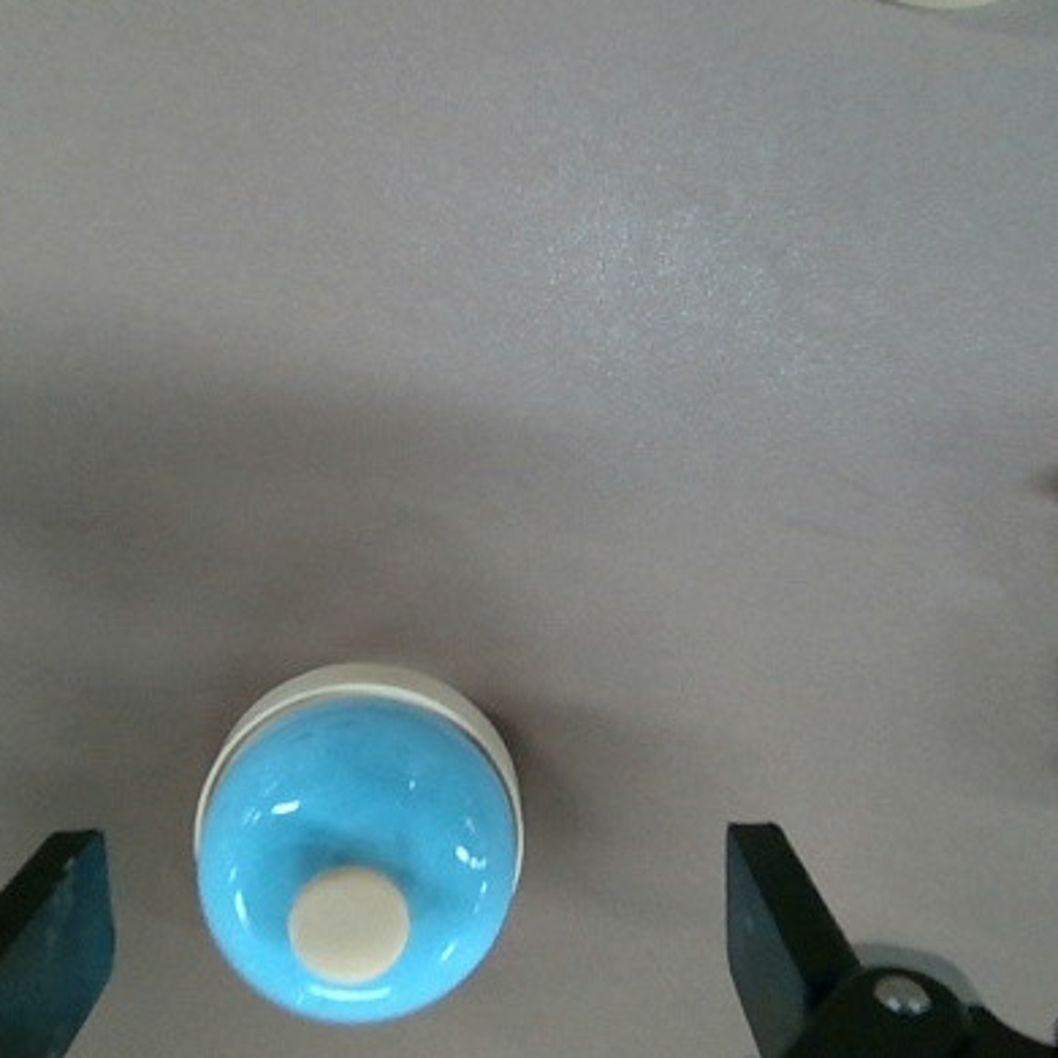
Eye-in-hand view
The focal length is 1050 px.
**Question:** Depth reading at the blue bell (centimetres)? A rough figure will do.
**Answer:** 18 cm

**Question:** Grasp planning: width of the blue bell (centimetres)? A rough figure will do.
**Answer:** 6 cm

